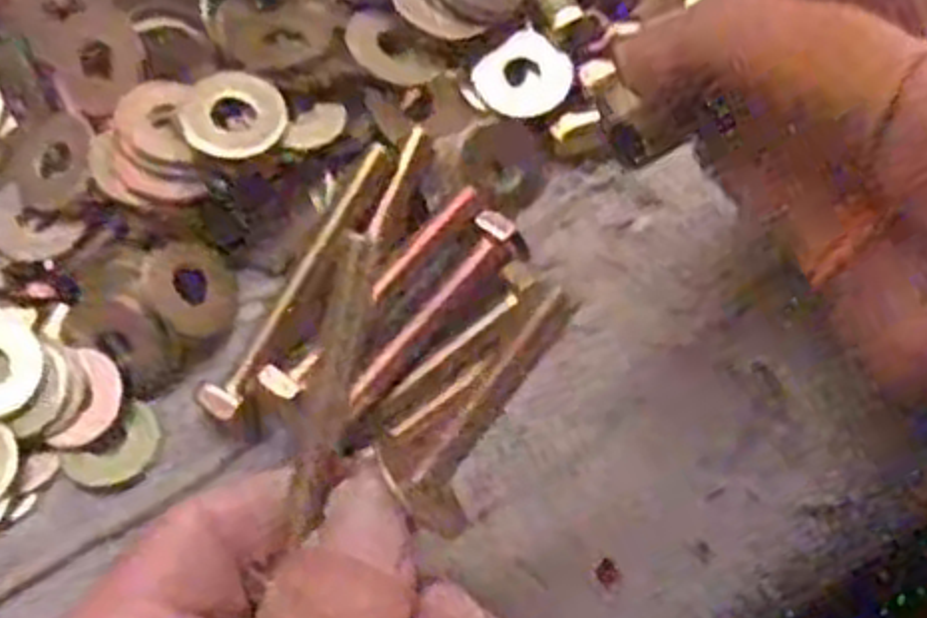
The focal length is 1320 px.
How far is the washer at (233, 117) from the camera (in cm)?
26.5
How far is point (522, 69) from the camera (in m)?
0.284
